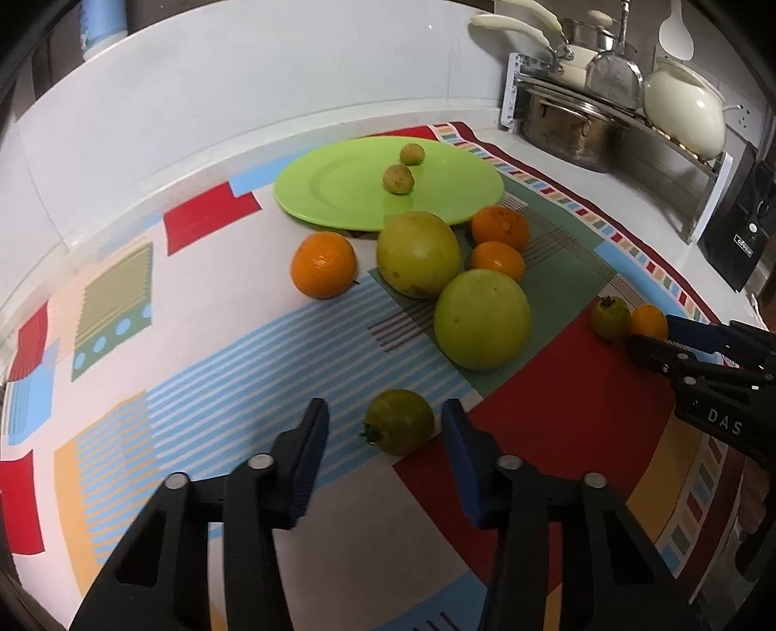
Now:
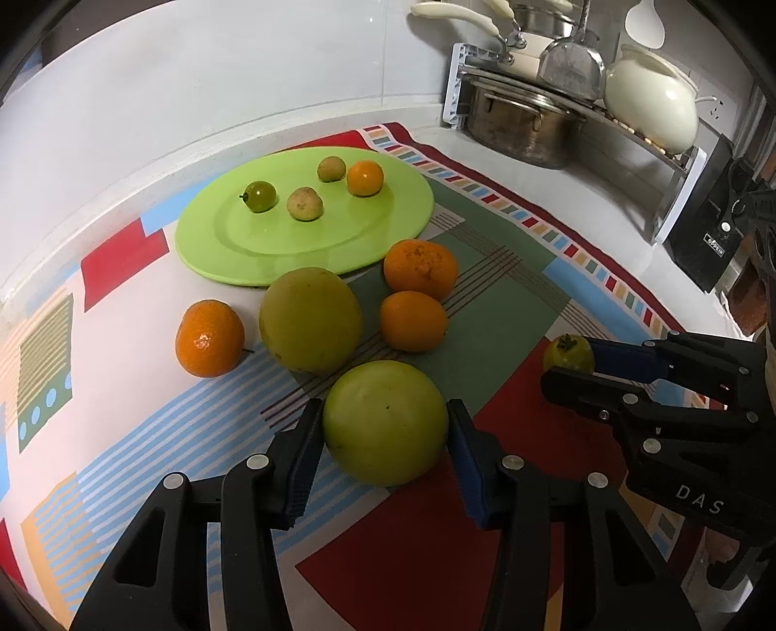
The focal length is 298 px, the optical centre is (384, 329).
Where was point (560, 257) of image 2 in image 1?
[608, 241]
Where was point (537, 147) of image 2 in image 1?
[586, 151]
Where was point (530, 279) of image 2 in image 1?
[584, 254]
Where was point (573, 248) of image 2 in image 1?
[619, 236]
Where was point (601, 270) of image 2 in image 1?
[642, 256]
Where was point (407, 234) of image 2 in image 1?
[486, 206]
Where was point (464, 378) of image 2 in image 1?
[537, 316]
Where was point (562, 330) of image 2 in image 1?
[608, 293]
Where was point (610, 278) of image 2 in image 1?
[650, 263]
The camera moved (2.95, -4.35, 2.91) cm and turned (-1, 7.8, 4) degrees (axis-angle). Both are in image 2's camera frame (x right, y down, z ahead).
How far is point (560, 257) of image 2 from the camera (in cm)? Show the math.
In image 1: (608, 241)
Lens distortion: too large to triangulate
Depth by eye ≈ 22.5 cm
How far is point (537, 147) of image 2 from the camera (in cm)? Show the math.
In image 1: (586, 151)
Lens distortion: too large to triangulate
Depth by eye ≈ 34.2 cm
